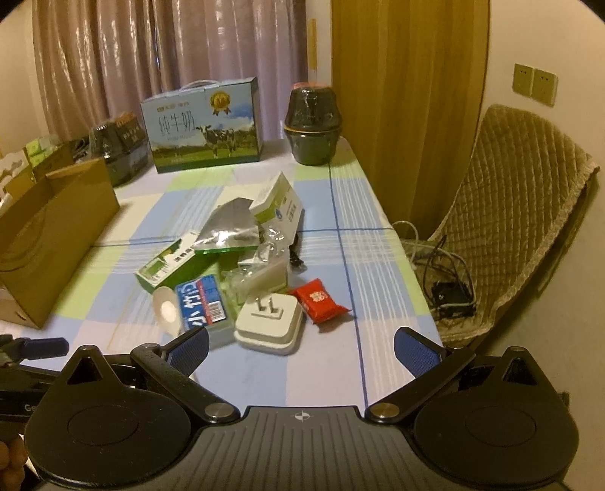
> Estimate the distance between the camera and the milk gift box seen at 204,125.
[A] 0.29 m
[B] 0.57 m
B
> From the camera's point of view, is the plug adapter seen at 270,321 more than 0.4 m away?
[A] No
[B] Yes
A
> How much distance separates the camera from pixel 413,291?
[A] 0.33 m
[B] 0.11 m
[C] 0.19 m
A
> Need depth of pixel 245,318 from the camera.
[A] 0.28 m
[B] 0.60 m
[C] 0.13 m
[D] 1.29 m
A
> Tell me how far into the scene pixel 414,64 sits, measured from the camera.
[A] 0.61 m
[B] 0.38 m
A
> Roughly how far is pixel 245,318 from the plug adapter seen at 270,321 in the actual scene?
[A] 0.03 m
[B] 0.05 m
A
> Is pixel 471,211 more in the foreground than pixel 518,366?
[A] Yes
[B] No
B
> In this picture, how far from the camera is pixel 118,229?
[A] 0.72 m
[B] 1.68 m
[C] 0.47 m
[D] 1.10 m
C
